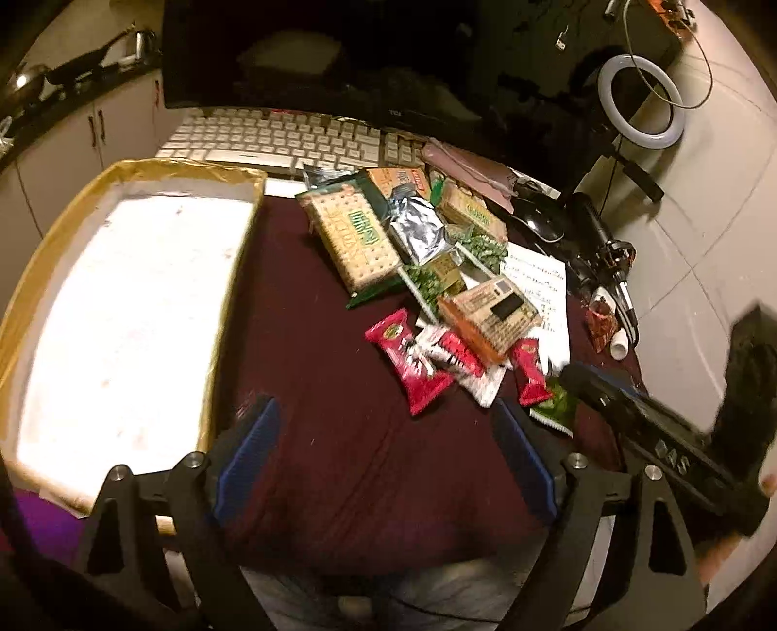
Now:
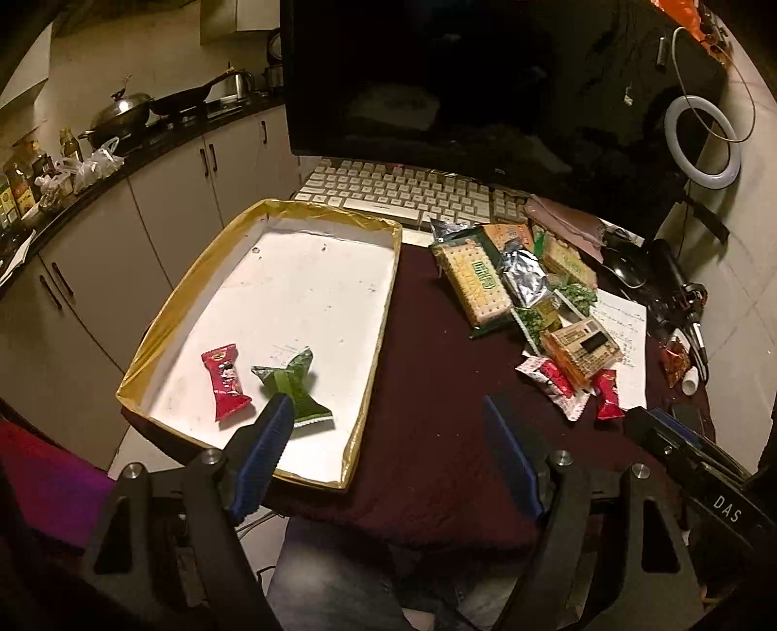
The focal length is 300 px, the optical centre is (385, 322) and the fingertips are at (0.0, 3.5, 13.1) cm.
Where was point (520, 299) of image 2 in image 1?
[411, 255]
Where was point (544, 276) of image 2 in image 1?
[441, 227]
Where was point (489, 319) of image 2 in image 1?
[370, 282]
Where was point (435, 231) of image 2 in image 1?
[308, 179]
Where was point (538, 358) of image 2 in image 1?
[436, 328]
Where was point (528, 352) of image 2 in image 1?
[422, 321]
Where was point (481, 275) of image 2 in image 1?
[359, 227]
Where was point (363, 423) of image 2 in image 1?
[207, 429]
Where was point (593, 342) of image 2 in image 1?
[506, 307]
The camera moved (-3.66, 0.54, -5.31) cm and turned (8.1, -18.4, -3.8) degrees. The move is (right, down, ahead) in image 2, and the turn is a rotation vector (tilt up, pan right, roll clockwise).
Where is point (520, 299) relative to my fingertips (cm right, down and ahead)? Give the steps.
Same point in image 1: (411, 255)
Lens distortion: small
Corrected for the turn = (411, 255) rotated by (-8.1, 18.4, 3.8) degrees = (516, 300)
Parallax in x = 516 - 520 = -4 px, too small to triangulate
Depth ≈ 27.8 cm
Right of the camera ≈ 13.5 cm
Down from the camera ≈ -2.3 cm
From the fingertips = (right, down, depth) - fingertips = (13.5, -2.3, 27.8) - (0.0, 3.5, 13.1) = (13.5, -5.8, 14.7) cm
Would closing now pinch that exact spot? no
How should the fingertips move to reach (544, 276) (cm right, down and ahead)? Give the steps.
Same point in image 1: (441, 227)
Lens distortion: too large to triangulate
Depth ≈ 28.7 cm
Right of the camera ≈ 17.0 cm
Down from the camera ≈ -4.8 cm
From the fingertips = (right, down, depth) - fingertips = (17.0, -4.8, 28.7) - (0.0, 3.5, 13.1) = (17.0, -8.3, 15.6) cm
Would closing now pinch that exact spot? no
